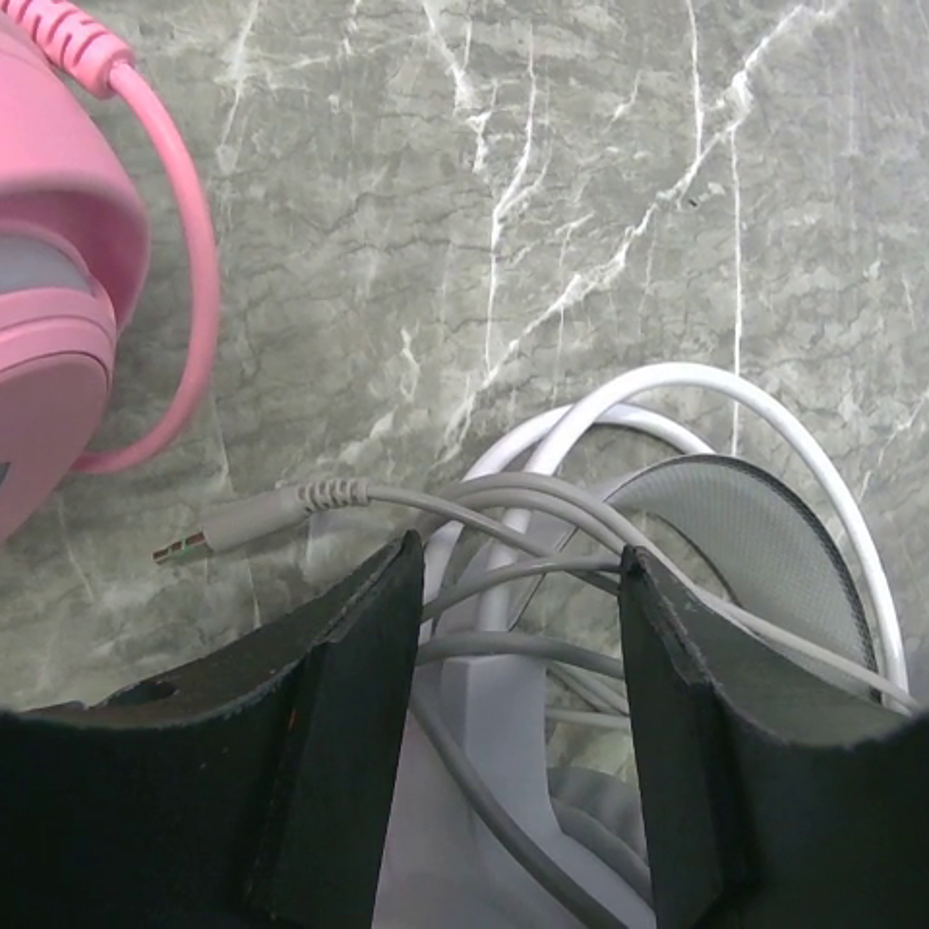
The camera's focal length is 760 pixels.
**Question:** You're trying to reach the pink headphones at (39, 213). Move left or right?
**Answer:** left

